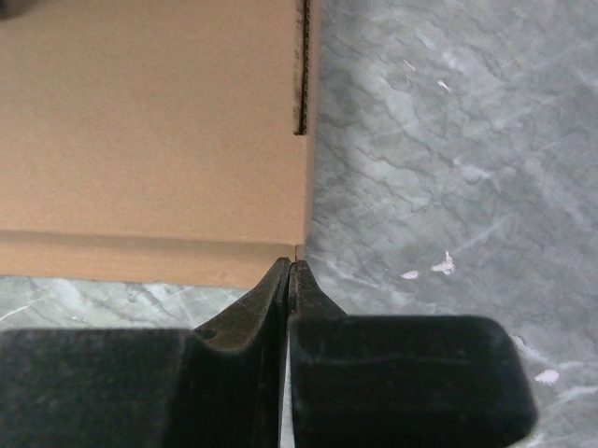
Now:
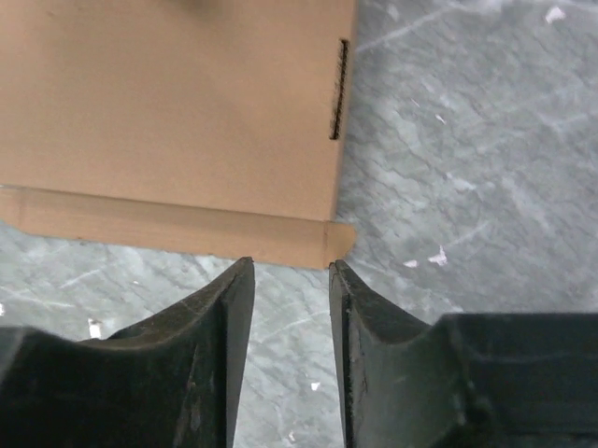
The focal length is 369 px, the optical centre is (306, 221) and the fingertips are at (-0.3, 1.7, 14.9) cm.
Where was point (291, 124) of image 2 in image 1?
[238, 117]
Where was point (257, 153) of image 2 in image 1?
[198, 162]
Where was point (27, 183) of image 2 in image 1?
out of view
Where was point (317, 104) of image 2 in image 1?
[272, 84]
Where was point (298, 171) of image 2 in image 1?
[254, 182]
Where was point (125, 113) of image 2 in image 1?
out of view
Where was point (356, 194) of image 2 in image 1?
[337, 194]
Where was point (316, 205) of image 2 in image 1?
[283, 226]
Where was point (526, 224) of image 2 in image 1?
[554, 217]
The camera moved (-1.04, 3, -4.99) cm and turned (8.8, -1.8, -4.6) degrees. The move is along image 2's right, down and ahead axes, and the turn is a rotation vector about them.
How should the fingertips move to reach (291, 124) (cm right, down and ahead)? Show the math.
Match in image 1: (238, 117)
Lens distortion: small
Corrected for the turn = (238, 117) rotated by (-8.8, 1.8, 4.6) degrees = (258, 172)
Disparity in y = 172 - 124 = 48 px
Pixels from centre = 172 - 221 = -49 px
Depth = (focal length * move down - pixels from centre * move ahead) / disparity = (369 * 3 - (-49) * (-4.99)) / 48 = (1107 - 244.51) / 48 = 862.49 / 48 = 18.0 cm
Right of the camera = (x - centre x) * depth / focal length = (291 - 306) * 18.0 / 369 = -0.7 cm
Down from the camera = (y - centre y) * depth / focal length = (124 - 221) * 18.0 / 369 = -4.7 cm
Offset = (right, down, depth) - fingertips = (-0.7, -4.7, 18.0) - (-0.3, 1.7, 14.9) = (-0.4, -6.4, 3.1) cm
Between the fingers? no
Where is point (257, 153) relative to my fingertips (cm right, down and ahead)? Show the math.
Match in image 1: (198, 162)
Lens distortion: small
Corrected for the turn = (198, 162) rotated by (-8.8, 1.8, 4.6) degrees = (215, 212)
Disparity in y = 212 - 153 = 59 px
Pixels from centre = 212 - 221 = -9 px
Depth = (focal length * move down - pixels from centre * move ahead) / disparity = (369 * 3 - (-9) * (-4.99)) / 59 = (1107 - 44.91) / 59 = 1062.09 / 59 = 18.0 cm
Right of the camera = (x - centre x) * depth / focal length = (257 - 306) * 18.0 / 369 = -2.4 cm
Down from the camera = (y - centre y) * depth / focal length = (153 - 221) * 18.0 / 369 = -3.3 cm
Offset = (right, down, depth) - fingertips = (-2.4, -3.3, 18.0) - (-0.3, 1.7, 14.9) = (-2.1, -5.0, 3.1) cm
Between the fingers? no
